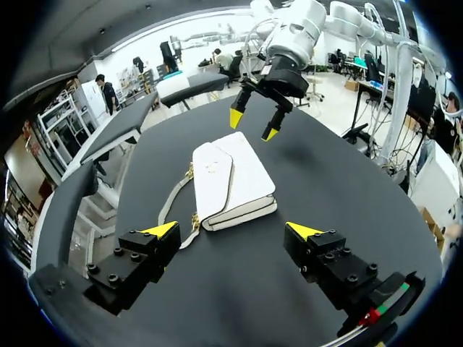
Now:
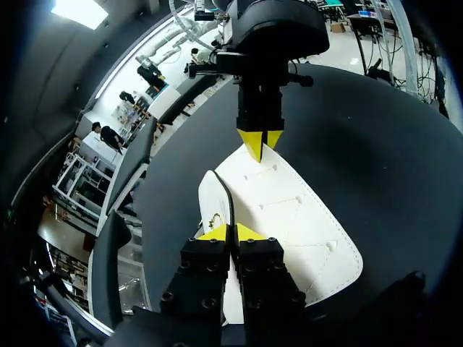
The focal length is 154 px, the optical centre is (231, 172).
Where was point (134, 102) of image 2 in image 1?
[142, 71]
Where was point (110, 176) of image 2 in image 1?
[90, 131]
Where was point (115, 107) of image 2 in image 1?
[124, 68]
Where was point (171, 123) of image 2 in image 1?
[169, 107]
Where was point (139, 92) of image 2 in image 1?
[150, 65]
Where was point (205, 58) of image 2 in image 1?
[222, 61]
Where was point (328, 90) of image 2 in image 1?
[298, 131]
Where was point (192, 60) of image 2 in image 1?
[211, 58]
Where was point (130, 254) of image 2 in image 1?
[85, 209]
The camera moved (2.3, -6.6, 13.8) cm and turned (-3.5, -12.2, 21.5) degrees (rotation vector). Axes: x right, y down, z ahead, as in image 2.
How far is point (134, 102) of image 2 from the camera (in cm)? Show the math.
Match in image 1: (142, 71)
Lens distortion: too large to triangulate
Depth by eye ≈ 385.0 cm
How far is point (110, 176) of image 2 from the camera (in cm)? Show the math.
Match in image 1: (90, 131)
Lens distortion: too large to triangulate
Depth by eye ≈ 309.7 cm
